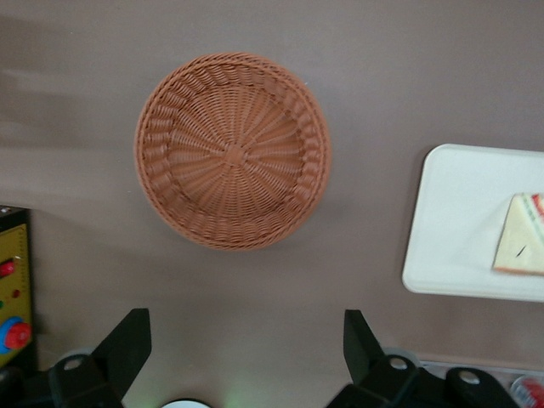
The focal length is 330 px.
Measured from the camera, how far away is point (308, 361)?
64.3 cm

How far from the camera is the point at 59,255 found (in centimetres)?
58.7

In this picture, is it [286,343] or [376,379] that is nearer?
[376,379]

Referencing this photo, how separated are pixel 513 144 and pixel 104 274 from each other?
2.443 feet

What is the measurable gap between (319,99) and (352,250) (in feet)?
0.868

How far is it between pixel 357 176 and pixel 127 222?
403mm

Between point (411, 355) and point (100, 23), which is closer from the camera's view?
point (100, 23)

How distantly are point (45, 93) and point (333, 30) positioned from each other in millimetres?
464

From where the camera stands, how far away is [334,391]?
660 millimetres

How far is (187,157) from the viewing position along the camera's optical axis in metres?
0.533

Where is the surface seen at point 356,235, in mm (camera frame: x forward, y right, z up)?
(581, 145, -48)

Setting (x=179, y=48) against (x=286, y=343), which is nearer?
(x=179, y=48)

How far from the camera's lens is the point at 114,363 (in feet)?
0.379

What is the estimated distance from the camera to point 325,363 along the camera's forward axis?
25.35 inches

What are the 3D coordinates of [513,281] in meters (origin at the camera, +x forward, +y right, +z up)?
(0.603, 0.441, -0.135)

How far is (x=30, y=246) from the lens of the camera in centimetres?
58.2

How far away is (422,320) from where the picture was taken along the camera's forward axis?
24.52 inches

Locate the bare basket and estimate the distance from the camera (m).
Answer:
(231,152), 0.528 m
